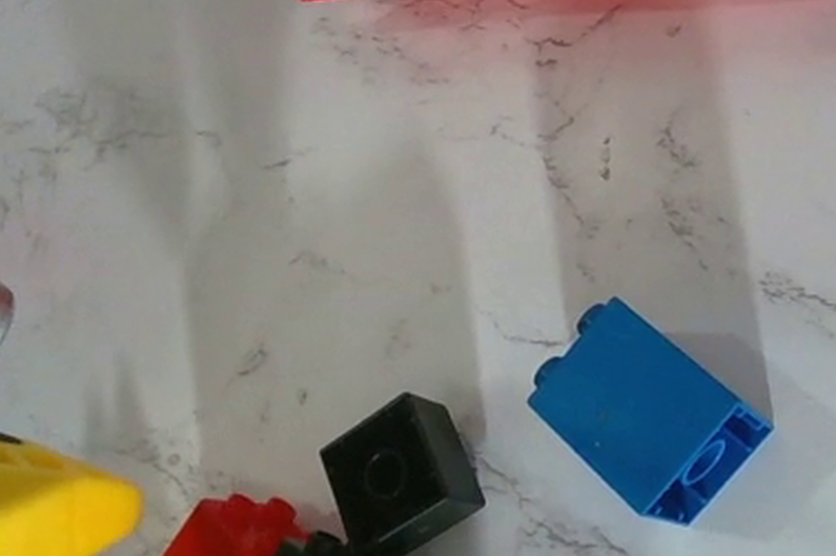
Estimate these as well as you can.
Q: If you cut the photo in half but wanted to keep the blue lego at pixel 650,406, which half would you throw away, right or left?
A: left
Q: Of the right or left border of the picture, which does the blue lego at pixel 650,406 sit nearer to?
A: right
